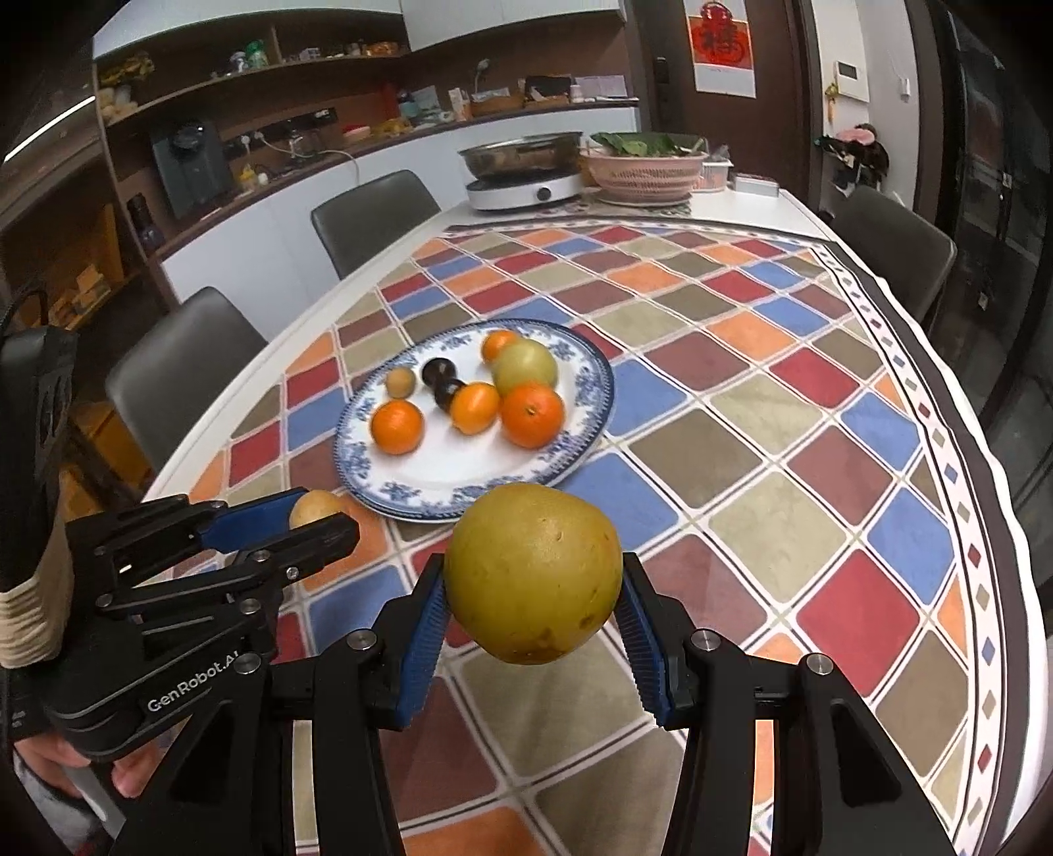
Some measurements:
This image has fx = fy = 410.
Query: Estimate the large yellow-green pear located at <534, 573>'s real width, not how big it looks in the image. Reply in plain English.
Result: A gripper closing on the large yellow-green pear located at <534, 573> needs an opening of about 0.047 m.
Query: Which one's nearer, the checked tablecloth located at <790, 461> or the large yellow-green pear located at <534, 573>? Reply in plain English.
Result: The checked tablecloth located at <790, 461> and the large yellow-green pear located at <534, 573> differ in depth, and the closer of them is the large yellow-green pear.
